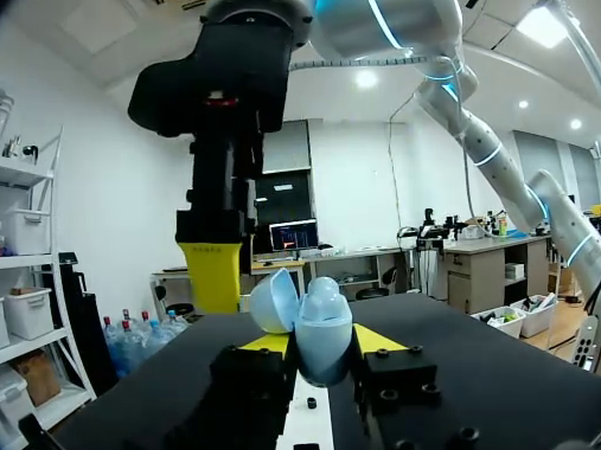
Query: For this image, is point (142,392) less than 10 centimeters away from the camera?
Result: no
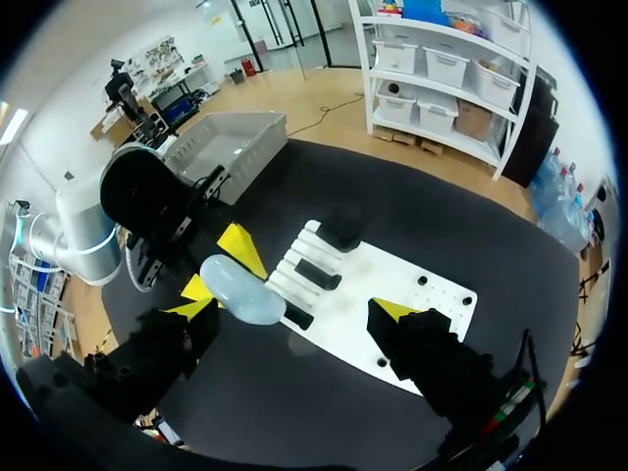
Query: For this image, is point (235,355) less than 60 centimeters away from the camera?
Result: yes
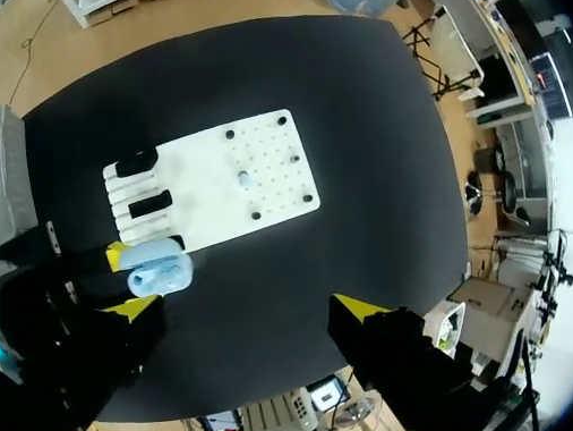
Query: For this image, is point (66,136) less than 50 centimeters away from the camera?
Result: yes
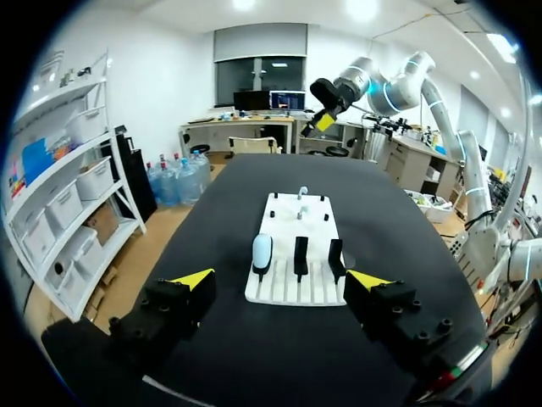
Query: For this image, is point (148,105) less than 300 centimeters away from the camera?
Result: yes
